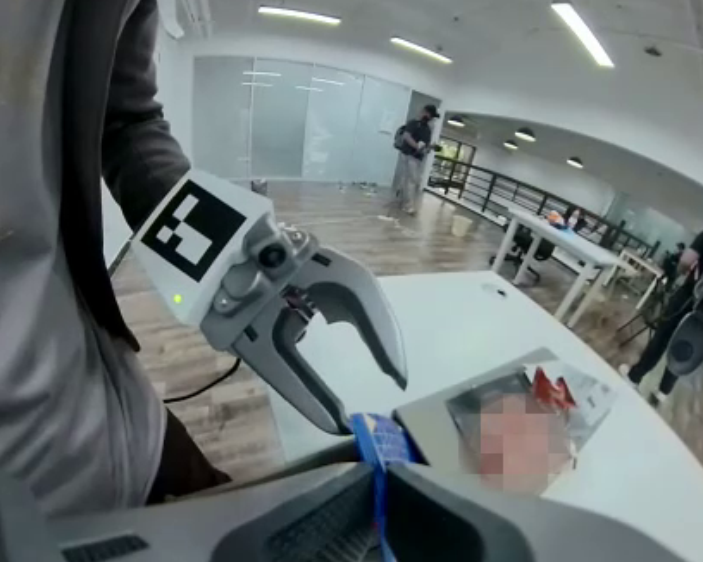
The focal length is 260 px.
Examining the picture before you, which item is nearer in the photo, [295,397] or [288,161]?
[295,397]

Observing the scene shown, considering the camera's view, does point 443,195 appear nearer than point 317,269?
No

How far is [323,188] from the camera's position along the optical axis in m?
4.800

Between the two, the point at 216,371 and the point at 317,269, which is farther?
the point at 216,371

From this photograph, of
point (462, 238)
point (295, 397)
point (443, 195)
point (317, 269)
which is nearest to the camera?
point (295, 397)

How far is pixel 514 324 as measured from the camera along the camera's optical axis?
43.1 cm

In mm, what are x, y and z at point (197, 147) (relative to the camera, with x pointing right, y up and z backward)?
(-2754, 2458, -4316)

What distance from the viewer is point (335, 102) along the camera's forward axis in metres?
4.792

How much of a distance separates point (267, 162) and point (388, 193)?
7.774 ft

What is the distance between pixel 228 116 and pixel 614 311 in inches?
260.12

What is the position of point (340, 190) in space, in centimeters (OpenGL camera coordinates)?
(-21.9, 166.0, -481.2)

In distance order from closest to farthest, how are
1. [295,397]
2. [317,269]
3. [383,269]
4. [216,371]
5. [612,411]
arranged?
1. [295,397]
2. [317,269]
3. [612,411]
4. [216,371]
5. [383,269]

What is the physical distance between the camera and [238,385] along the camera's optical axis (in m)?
1.103

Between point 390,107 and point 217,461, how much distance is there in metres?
6.244

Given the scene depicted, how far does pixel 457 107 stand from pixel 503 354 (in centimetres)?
652.2

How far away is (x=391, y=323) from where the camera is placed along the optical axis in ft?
0.544

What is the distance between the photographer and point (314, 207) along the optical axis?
3733mm

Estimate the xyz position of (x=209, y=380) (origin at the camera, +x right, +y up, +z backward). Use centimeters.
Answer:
(-67.4, -43.3, -109.3)

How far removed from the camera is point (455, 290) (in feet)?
1.683

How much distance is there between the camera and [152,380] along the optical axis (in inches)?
41.11

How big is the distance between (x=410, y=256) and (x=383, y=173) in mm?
3735

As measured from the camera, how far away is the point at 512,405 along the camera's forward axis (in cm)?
16.8

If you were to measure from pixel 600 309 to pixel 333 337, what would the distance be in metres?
3.486
